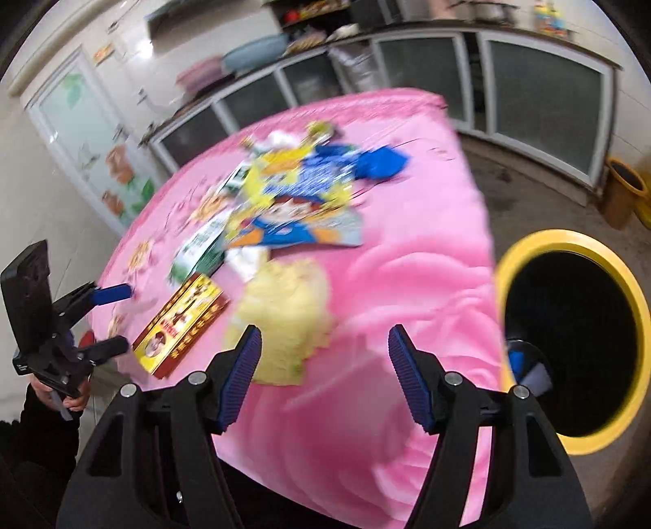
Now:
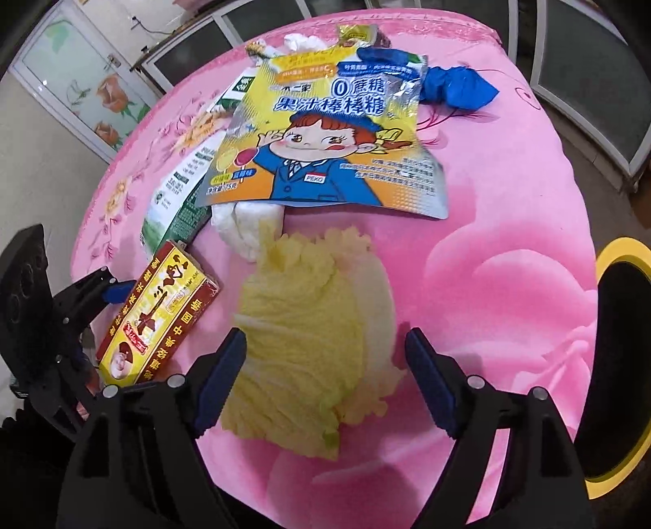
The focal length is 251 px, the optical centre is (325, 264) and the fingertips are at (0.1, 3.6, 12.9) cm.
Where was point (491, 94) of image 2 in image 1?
[401, 162]
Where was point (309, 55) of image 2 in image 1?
[285, 152]
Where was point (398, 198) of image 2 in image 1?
[332, 237]
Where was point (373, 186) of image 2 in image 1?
[318, 232]
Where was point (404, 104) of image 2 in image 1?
[341, 183]
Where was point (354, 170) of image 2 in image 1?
[307, 225]
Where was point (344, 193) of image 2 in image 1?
[301, 237]
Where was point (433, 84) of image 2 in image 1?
[361, 165]
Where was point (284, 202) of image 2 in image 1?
[269, 245]
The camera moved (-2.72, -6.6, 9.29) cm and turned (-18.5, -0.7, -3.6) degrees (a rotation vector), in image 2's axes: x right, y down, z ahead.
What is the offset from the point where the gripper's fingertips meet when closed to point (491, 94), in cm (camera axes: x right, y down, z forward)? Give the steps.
Match in image 1: (401, 162)
Lens distortion: too large to triangulate
Depth: about 14.4 cm
Right of the camera: about 14.5 cm
Down from the camera: about -14.9 cm
From the fingertips = (right, down, depth) - fingertips = (14.5, -14.9, 14.4) - (0.1, 3.6, 12.9) = (14.4, -18.5, 1.5) cm
Between the fingers? no
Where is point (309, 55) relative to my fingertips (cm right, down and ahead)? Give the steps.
Match in image 1: (285, 152)
Lens distortion: too large to triangulate
Depth: about 17.9 cm
Right of the camera: about -1.5 cm
Down from the camera: about -20.2 cm
From the fingertips = (right, down, depth) - fingertips = (-1.5, -20.2, 17.9) - (0.1, 3.6, 12.9) = (-1.6, -23.8, 5.0) cm
Between the fingers? no
